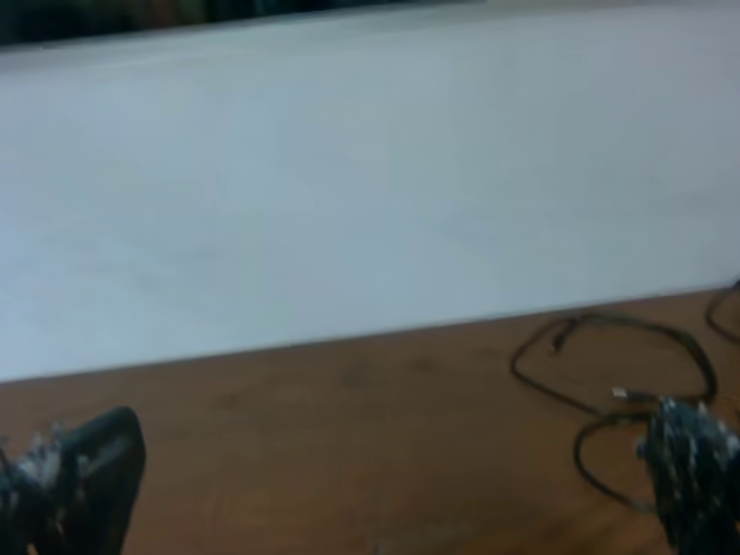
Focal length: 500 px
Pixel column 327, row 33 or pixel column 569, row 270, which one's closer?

Pixel column 327, row 33.

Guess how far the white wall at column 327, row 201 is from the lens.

23.2 in.

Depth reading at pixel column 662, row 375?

20.5 in.

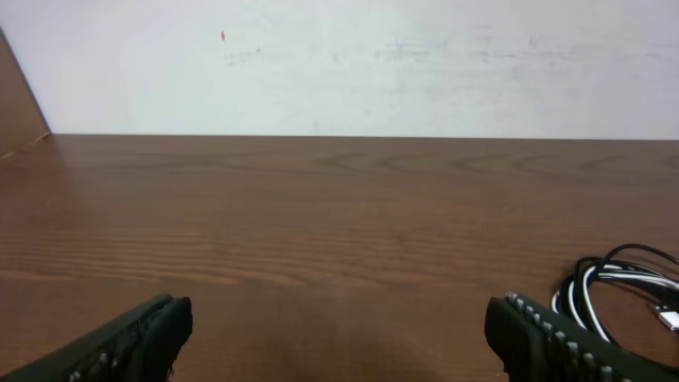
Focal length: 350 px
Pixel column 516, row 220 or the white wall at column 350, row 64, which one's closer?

Pixel column 516, row 220.

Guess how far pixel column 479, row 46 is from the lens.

21.0 in.

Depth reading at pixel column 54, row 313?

11.6 in.

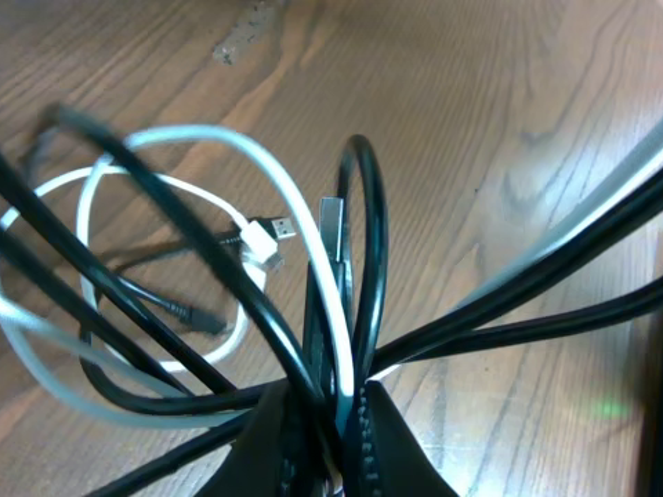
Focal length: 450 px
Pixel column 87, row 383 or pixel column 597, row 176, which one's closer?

Pixel column 87, row 383.

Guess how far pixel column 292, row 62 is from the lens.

12.5 in.

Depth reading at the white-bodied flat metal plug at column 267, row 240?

10.3 in.

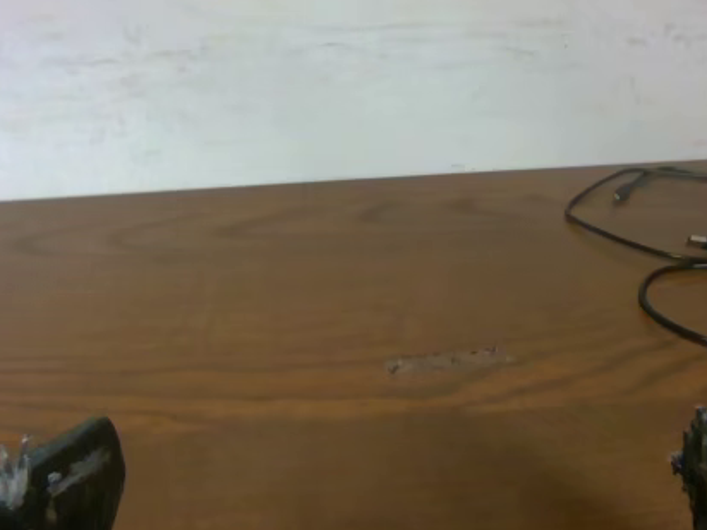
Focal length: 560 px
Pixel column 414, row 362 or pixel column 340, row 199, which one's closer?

Pixel column 414, row 362.

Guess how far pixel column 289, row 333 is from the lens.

15.6 in.

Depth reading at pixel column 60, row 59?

22.2 in.

